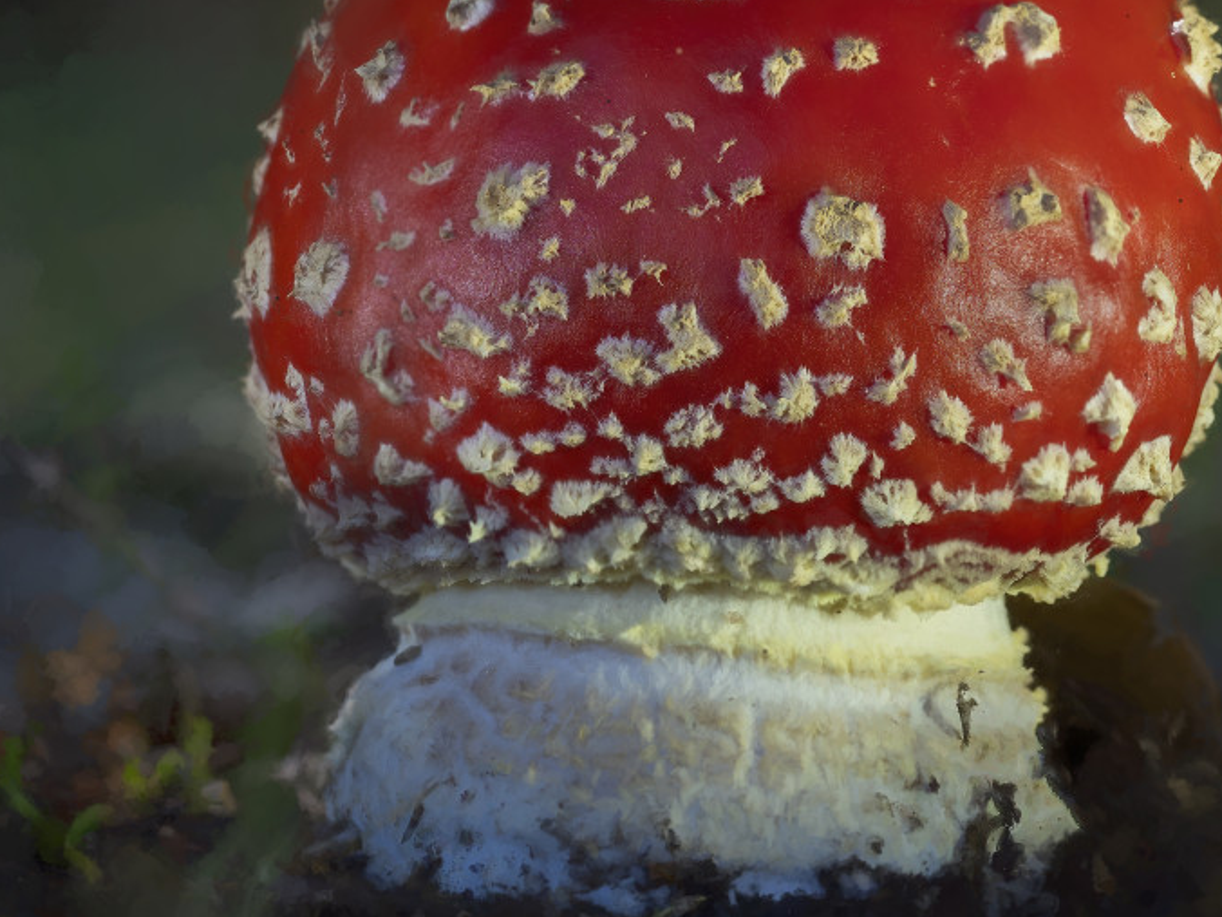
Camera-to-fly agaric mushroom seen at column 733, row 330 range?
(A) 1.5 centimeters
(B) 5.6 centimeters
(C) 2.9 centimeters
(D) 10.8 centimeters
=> D
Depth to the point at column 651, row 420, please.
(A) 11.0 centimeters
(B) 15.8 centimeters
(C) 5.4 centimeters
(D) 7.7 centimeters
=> A
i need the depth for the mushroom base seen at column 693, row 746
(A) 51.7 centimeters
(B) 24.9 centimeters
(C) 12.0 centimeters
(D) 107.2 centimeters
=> C
